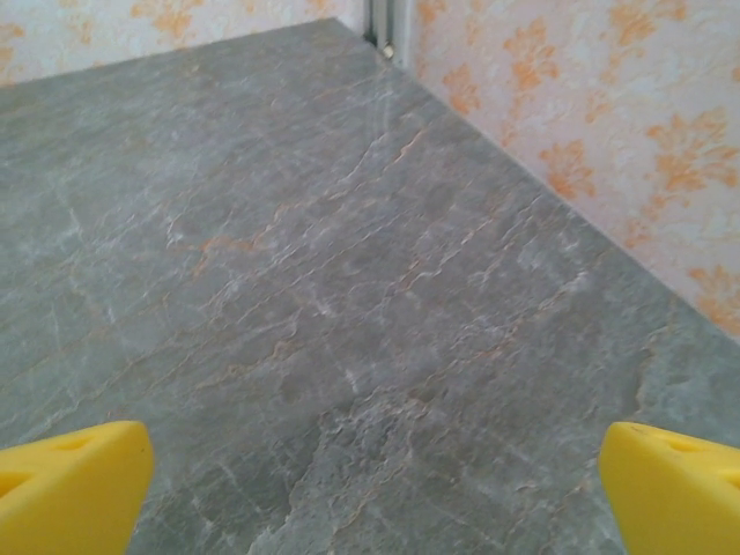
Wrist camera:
Which one is more in the foreground, the spot at <140, 315> or the corner post located at <387, 23>? -> The spot at <140, 315>, I think.
Which object, the spot at <513, 322> or the spot at <594, 234>, has more distance to the camera? -> The spot at <594, 234> is more distant.
Find the depth of the spot at <392, 387>. -> 20.2 cm, roughly.
the depth at the spot at <211, 369>? -> It's about 20.6 cm away.
